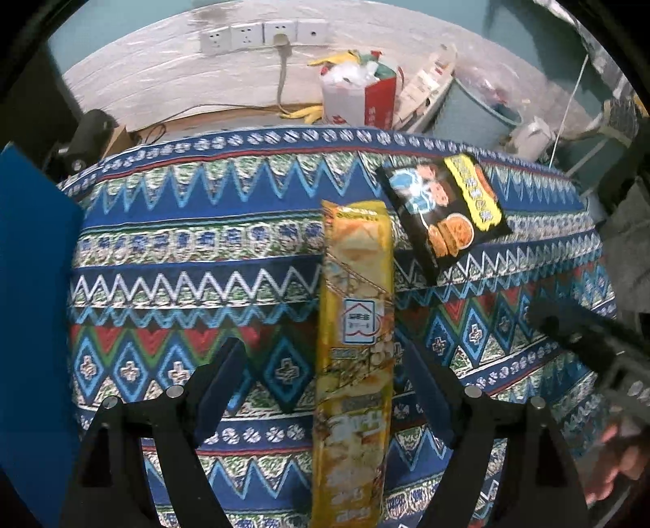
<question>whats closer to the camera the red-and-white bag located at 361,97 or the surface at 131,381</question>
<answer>surface at 131,381</answer>
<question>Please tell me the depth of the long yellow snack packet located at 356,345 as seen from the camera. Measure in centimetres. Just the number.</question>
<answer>12.5</answer>
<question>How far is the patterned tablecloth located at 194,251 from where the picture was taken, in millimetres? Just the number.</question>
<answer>150</answer>
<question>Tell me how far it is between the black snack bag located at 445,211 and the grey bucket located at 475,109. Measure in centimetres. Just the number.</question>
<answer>56.1</answer>
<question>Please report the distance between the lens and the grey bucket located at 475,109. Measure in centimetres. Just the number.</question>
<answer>44.5</answer>
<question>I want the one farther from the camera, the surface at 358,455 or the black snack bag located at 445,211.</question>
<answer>black snack bag located at 445,211</answer>
